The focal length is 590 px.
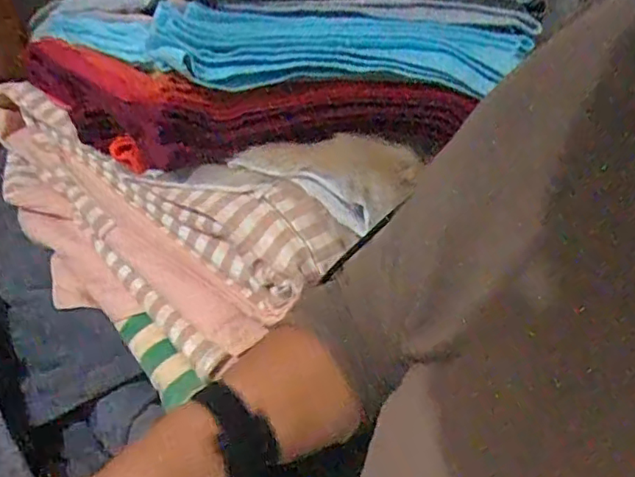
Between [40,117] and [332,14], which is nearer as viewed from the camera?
[332,14]

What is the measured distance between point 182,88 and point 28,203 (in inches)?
8.99

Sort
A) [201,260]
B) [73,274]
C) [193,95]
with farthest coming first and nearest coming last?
[73,274] → [201,260] → [193,95]

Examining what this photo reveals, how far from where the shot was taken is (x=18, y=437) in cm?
47.0

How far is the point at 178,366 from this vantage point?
0.494 metres

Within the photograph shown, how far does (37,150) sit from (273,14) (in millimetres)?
263

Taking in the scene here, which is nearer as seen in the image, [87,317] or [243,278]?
[243,278]

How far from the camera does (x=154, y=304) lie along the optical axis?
0.512m

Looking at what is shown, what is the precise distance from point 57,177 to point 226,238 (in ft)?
0.646

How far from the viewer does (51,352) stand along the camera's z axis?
1.696 feet

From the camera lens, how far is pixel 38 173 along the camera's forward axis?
0.569 m

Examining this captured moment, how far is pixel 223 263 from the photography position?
48.3 cm

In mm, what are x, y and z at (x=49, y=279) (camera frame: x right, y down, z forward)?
(-246, 38, 556)

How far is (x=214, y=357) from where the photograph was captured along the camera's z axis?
1.577 feet

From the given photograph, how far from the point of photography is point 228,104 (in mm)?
456

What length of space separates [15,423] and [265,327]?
0.212m

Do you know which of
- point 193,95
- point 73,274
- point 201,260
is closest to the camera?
point 193,95

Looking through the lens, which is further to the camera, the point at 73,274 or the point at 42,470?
the point at 73,274

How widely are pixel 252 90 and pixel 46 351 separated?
0.284m

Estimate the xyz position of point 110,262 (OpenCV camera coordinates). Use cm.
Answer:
(-18.2, 2.1, 53.1)

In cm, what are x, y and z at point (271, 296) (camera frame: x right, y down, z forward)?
(-3.7, 4.6, 47.0)

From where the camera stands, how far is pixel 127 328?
1.709ft

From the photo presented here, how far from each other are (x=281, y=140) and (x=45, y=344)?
0.882 feet
